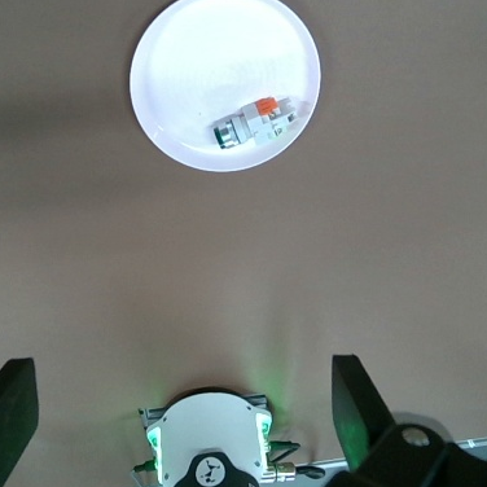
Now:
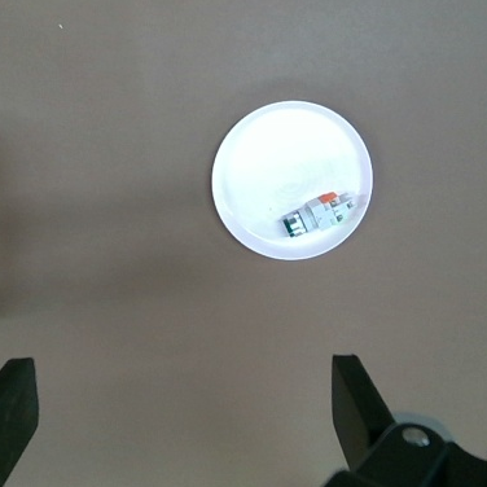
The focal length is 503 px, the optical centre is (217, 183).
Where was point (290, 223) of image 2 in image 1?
[222, 134]
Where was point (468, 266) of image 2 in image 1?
[407, 174]
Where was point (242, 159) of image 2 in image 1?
[167, 56]
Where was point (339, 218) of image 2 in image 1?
[278, 131]
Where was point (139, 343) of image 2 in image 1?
[55, 250]
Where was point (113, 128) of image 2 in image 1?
out of view
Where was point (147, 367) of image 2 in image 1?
[66, 271]
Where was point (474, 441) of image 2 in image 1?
[384, 322]
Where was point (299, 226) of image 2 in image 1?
[232, 137]
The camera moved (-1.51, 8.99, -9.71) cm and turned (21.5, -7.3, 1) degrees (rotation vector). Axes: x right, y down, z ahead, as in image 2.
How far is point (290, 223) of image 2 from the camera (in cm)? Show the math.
Match in image 1: (222, 134)
Lens distortion: small
Without the rotation = (222, 134) rotated by (-21.5, 7.3, -1) degrees = (289, 327)
Shift in y = 327 - 223 = 104 px
Pixels from centre = 327 - 183 = 144 px
Depth = (focal length * move down - pixels from centre * move ahead) / shift = (503 * 8.99 - 144 * (-9.71)) / 104 = (4521.97 - (-1398.24)) / 104 = 5920.21 / 104 = 56.9 cm
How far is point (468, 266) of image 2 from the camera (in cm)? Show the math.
Match in image 1: (407, 174)
Lens distortion: small
Without the rotation = (407, 174) rotated by (-21.5, 7.3, -1) degrees = (503, 372)
Shift in y = 372 - 266 = 106 px
Pixels from centre = 372 - 183 = 189 px
Depth = (focal length * move down - pixels from centre * move ahead) / shift = (503 * 8.99 - 189 * (-9.71)) / 106 = (4521.97 - (-1835.19)) / 106 = 6357.16 / 106 = 60.0 cm
